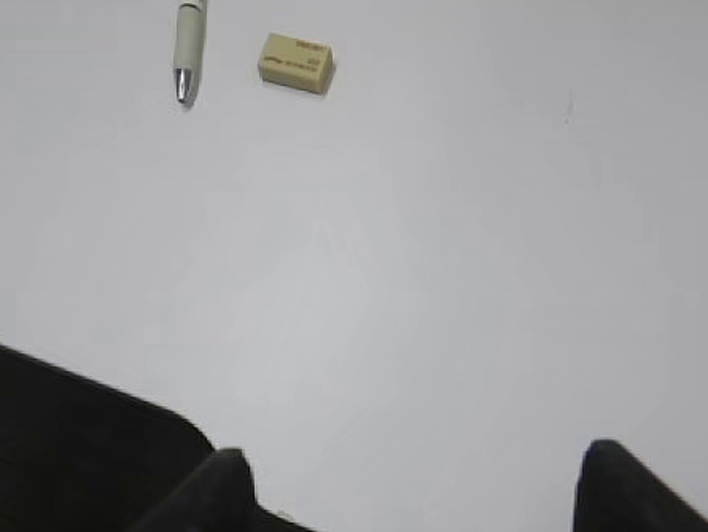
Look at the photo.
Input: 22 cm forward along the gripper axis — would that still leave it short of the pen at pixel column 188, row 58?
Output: Yes
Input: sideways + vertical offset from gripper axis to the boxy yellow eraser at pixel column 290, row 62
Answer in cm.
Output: 5.6 cm left and 3.8 cm up
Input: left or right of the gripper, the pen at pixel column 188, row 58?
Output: Left
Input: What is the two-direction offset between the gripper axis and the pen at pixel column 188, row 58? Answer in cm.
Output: 10.6 cm left and 4.0 cm up
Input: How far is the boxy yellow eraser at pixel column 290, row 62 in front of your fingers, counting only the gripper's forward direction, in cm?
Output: Around 30.6 cm
